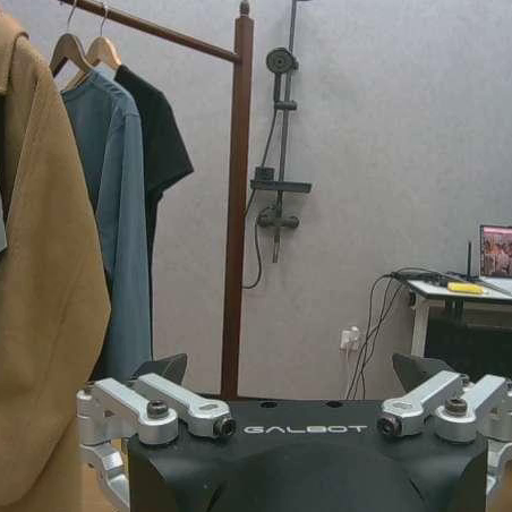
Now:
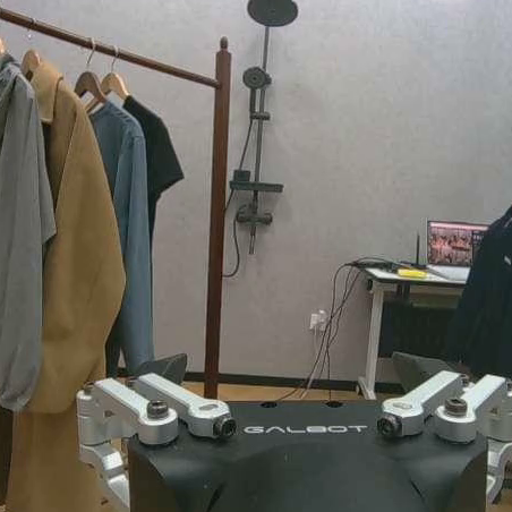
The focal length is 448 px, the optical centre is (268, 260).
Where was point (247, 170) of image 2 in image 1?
[270, 167]
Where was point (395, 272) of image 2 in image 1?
[445, 286]
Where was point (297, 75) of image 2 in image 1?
[328, 58]
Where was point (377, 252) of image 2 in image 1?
[420, 260]
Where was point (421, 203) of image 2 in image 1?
[471, 204]
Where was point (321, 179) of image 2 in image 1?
[354, 177]
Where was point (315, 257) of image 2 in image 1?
[347, 266]
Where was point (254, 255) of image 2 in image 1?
[278, 264]
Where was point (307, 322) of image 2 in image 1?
[337, 340]
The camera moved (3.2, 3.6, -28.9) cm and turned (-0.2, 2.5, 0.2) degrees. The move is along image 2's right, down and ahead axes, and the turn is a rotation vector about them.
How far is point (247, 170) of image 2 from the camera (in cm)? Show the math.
Same point in image 1: (270, 167)
Lens distortion: small
With the camera's turn undone = (270, 167) rotated by (0.2, -2.5, -0.2) degrees = (250, 165)
Shift in y = 165 - 170 = -5 px, too small to triangulate
Depth by eye ≈ 239.9 cm
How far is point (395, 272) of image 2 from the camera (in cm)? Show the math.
Same point in image 1: (445, 286)
Lens distortion: small
With the camera's turn undone = (445, 286) rotated by (0.2, -2.5, -0.2) degrees = (423, 283)
Shift in x = 423 - 395 = 28 px
Pixels from centre = 423 - 268 = 155 px
Depth = (focal length · move right - pixels from centre · move ahead) / shift = (448 · 3.2 - 155 · (-28.9)) / 28 = (1433.6 - (-4479.5)) / 28 = 5913.1 / 28 = 211.2 cm
